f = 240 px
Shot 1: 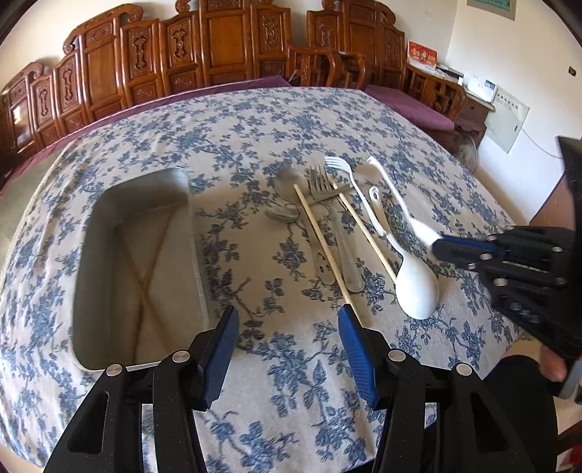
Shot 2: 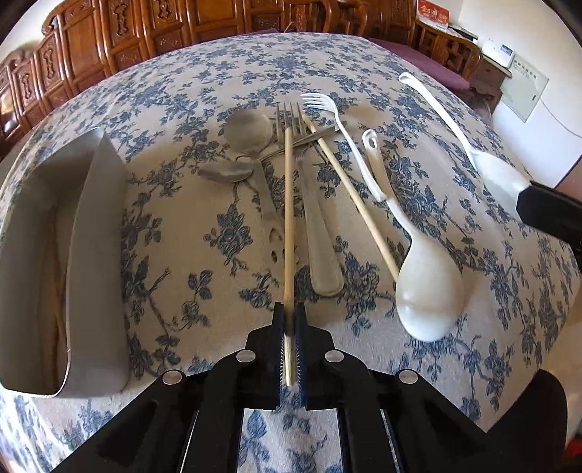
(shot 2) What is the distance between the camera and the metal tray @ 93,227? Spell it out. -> eleven centimetres
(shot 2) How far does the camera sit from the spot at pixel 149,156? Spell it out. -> nineteen centimetres
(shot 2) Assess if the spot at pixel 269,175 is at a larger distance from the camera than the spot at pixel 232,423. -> yep
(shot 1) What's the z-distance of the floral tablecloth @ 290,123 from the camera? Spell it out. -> forty-four centimetres
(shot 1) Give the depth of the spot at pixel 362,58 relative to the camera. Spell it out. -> sixty-eight centimetres
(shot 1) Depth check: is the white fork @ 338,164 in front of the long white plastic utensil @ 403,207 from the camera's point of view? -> nope
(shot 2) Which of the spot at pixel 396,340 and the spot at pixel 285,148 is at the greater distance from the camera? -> the spot at pixel 285,148
